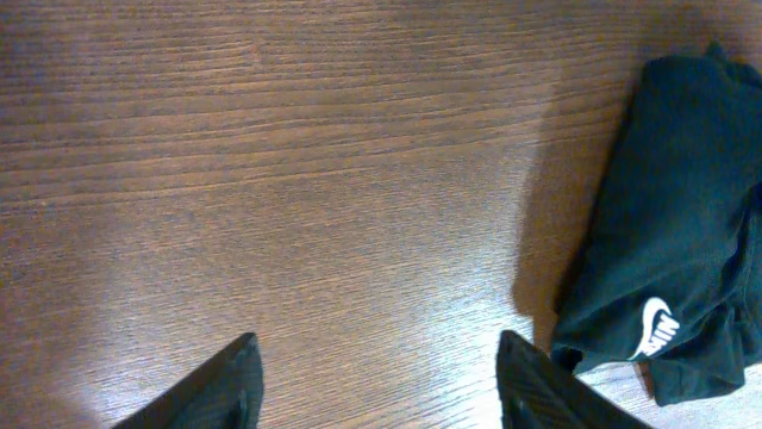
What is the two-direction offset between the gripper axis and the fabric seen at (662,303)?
right by 15.5 centimeters, then down by 6.4 centimeters
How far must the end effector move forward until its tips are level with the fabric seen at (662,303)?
9.8 centimeters
